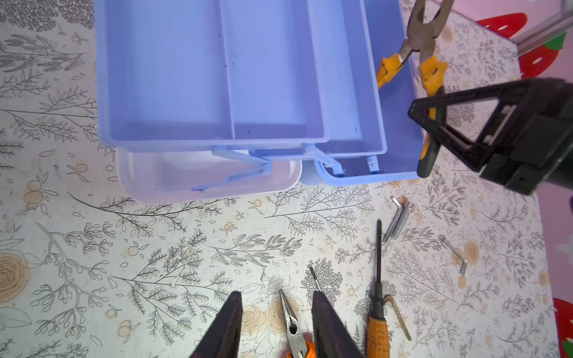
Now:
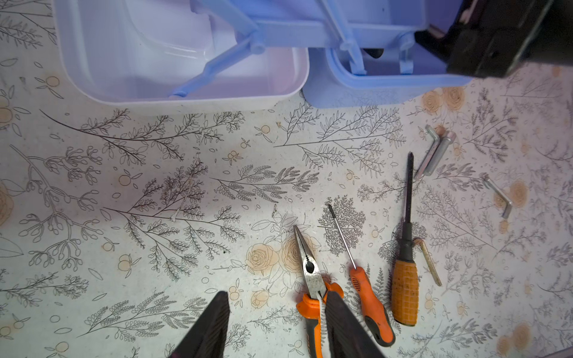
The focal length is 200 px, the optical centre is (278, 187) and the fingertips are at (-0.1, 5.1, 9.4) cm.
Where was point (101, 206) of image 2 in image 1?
[109, 275]
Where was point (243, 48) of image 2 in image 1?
[256, 171]
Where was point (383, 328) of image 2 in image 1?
out of view
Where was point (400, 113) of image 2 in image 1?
[369, 187]
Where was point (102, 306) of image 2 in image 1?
out of view
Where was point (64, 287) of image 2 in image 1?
[65, 355]
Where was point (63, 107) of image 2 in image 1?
[87, 189]
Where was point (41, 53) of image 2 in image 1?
[75, 146]
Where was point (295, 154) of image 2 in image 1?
[282, 224]
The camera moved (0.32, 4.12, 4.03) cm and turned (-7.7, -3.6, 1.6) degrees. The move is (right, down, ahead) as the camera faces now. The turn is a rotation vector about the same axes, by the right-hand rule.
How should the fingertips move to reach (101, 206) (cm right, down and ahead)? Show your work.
Same point in image 1: (109, 275)
Lens distortion: small, but non-square pixels can throw off triangulation
Depth by eye ≈ 17.1 cm
Right of the camera ≈ -15.0 cm
Down from the camera ≈ 1.5 cm
From the fingertips = (right, down, depth) - fingertips = (-15.0, 1.5, 17.1) - (-0.1, 5.1, 9.4) = (-14.9, -3.6, 7.7) cm
Between the fingers? no
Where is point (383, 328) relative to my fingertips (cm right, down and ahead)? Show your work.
Same point in image 1: out of view, so can't triangulate
Depth by eye ≈ 21.5 cm
Right of the camera ≈ 11.4 cm
Down from the camera ≈ 14.2 cm
From the fingertips = (right, down, depth) - fingertips = (11.4, 14.2, 21.5) - (-0.1, 5.1, 9.4) = (11.5, 9.1, 12.1) cm
Between the fingers? no
